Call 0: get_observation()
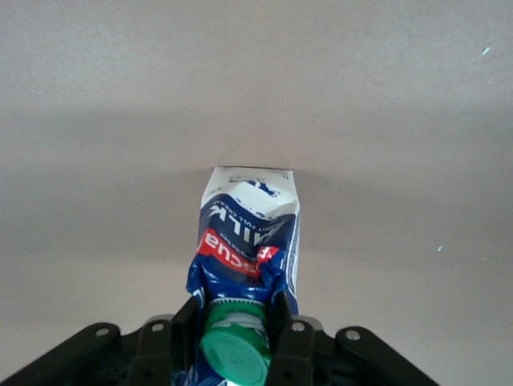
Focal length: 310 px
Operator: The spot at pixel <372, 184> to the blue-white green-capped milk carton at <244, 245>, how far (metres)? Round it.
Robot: That's roughly 0.18m.
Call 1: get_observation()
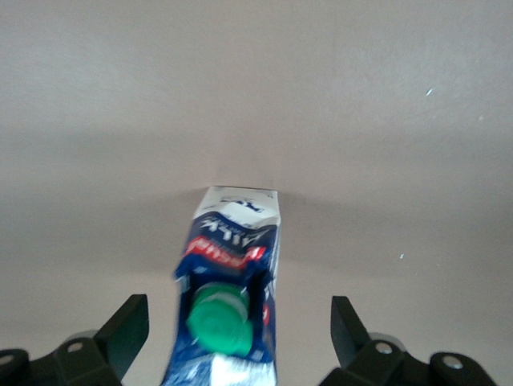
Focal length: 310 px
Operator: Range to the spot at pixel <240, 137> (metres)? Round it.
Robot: Close to 0.33m.
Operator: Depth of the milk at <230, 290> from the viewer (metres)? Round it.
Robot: 0.16m, roughly.
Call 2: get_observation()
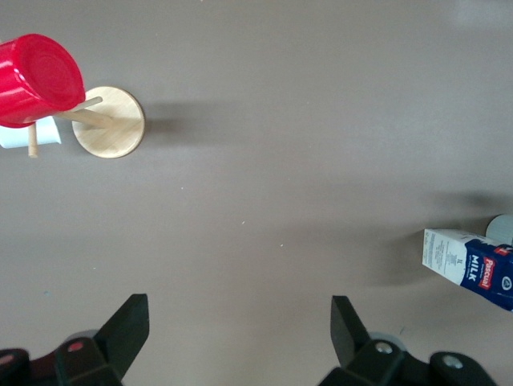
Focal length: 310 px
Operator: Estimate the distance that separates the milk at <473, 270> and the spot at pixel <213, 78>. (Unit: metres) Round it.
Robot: roughly 0.53m
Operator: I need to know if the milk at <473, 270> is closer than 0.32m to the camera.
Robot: Nope
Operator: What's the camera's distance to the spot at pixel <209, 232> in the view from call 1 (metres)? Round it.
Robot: Roughly 0.21m.
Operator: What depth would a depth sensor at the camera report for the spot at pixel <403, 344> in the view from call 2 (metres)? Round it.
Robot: It's 0.62m away.
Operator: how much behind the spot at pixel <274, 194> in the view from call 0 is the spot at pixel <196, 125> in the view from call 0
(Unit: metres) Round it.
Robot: It's 0.06m farther away.
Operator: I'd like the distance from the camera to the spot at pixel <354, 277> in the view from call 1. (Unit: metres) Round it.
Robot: I'd say 0.37m.
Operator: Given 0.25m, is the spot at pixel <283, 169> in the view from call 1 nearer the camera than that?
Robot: Nope
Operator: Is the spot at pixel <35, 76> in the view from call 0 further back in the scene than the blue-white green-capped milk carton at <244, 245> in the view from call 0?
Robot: Yep
